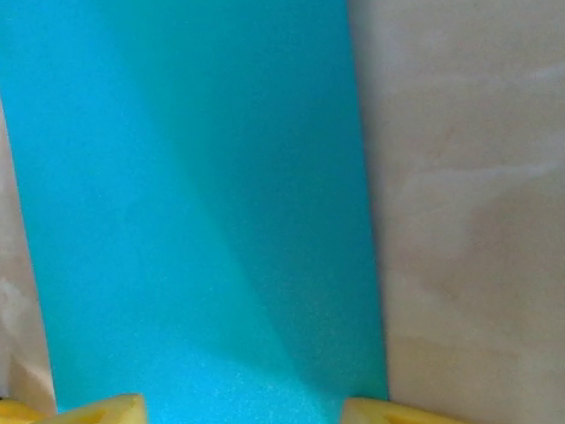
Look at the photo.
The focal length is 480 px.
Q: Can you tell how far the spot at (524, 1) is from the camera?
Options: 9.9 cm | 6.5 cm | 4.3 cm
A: 6.5 cm
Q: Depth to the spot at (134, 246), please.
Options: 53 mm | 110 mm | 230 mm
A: 110 mm
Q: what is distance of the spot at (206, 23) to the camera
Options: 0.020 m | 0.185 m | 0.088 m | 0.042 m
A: 0.088 m
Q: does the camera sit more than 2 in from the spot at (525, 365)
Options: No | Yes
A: Yes
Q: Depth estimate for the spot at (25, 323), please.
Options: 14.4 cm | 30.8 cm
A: 14.4 cm
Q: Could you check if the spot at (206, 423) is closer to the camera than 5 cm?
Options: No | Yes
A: No
